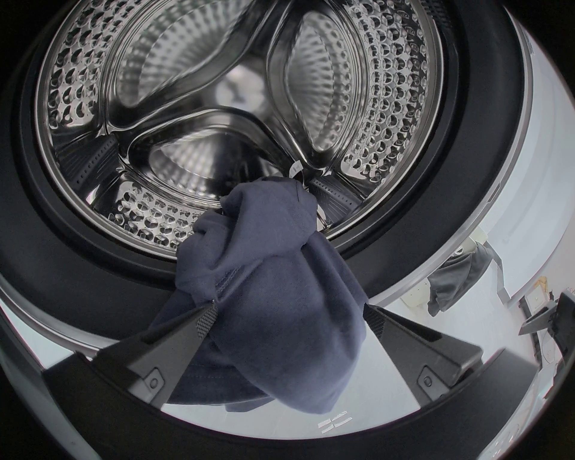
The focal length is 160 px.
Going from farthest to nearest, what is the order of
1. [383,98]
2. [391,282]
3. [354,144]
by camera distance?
1. [354,144]
2. [383,98]
3. [391,282]

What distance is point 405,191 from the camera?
0.125 metres

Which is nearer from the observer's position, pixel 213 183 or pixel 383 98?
pixel 383 98

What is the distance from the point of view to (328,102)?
0.845 ft

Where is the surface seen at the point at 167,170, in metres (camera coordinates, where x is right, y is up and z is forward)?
(-0.243, 0.120, 0.259)

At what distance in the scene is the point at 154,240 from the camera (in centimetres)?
20.5

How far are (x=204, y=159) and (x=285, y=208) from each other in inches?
10.04

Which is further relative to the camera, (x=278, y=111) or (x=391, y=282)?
(x=278, y=111)

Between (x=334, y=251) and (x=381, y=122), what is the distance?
29.1 centimetres

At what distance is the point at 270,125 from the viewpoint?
24.4cm

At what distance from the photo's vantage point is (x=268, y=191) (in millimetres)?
120

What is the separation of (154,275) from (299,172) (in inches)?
12.91

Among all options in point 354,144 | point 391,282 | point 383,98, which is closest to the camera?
point 391,282

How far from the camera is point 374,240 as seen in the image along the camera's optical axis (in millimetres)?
137

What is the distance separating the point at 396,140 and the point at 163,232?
440 mm

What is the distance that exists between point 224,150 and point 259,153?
69 millimetres

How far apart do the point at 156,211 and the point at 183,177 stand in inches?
3.74

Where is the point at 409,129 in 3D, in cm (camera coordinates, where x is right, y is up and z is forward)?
(20.8, 17.0, 19.4)

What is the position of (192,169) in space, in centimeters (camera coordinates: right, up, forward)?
(-19.7, 12.6, 28.2)

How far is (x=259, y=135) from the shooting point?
25.8 centimetres

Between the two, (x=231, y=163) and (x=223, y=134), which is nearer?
(x=223, y=134)

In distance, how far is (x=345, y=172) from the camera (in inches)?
12.85

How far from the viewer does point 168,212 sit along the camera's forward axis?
0.856 feet
